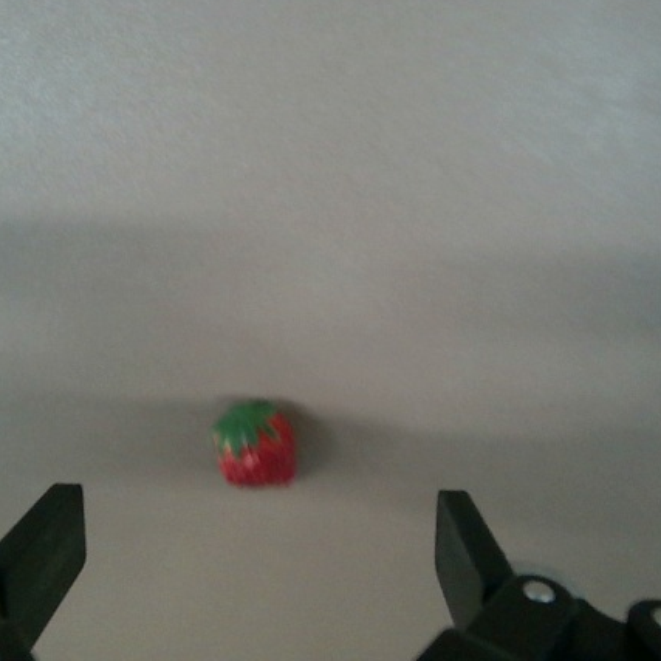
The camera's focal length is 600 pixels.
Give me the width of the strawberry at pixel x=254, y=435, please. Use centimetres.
2.8

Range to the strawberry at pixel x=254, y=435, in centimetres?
21.6

